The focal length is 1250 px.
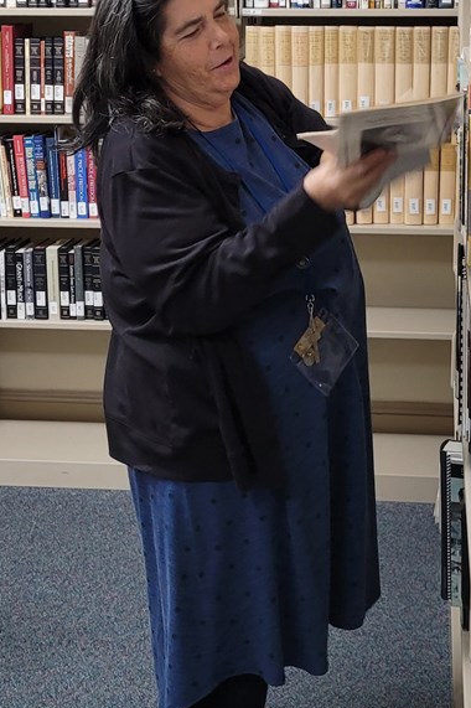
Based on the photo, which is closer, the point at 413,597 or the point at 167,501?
the point at 167,501

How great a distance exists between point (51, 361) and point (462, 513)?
212cm

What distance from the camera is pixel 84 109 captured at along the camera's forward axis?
192 centimetres

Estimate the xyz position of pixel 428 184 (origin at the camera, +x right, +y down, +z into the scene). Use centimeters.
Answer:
(56, -49, 365)

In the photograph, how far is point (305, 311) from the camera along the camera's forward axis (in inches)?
72.4

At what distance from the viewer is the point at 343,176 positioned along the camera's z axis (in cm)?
154

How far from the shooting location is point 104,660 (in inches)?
111

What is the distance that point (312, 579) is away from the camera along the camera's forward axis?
6.31 feet

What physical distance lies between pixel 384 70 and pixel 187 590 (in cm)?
211

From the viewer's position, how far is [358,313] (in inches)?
76.8

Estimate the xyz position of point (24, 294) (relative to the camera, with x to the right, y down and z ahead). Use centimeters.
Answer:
(-66, -19, 391)

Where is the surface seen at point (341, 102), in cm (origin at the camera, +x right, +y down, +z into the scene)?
(30, -72, 360)

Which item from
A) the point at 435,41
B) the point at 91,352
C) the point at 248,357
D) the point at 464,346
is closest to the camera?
the point at 248,357

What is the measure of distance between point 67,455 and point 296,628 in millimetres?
2065

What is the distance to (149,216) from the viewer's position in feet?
5.66

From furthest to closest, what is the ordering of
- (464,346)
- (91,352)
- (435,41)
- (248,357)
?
1. (91,352)
2. (435,41)
3. (464,346)
4. (248,357)

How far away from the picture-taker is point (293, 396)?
6.06 ft

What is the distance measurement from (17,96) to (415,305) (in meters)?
1.43

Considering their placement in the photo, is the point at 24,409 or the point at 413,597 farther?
the point at 24,409

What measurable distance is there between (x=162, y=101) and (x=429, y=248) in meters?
2.36

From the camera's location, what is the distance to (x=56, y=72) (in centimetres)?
374

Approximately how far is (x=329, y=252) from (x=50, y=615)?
1.51m

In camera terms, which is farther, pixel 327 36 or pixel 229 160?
pixel 327 36
